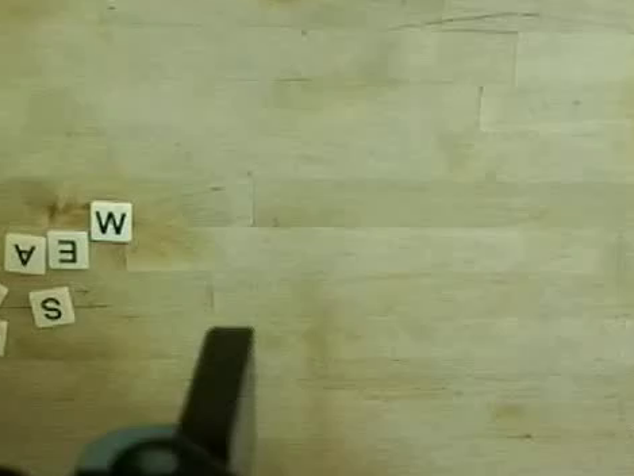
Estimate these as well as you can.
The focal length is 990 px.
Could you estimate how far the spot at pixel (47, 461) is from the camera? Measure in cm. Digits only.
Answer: 51.1
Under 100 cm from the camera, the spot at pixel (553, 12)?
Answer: yes
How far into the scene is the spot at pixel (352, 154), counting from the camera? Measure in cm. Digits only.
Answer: 46.2
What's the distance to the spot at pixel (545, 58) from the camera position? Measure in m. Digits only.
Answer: 0.450
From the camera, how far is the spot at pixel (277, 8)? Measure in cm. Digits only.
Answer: 43.8
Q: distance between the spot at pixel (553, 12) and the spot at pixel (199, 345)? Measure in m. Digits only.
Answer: 0.230
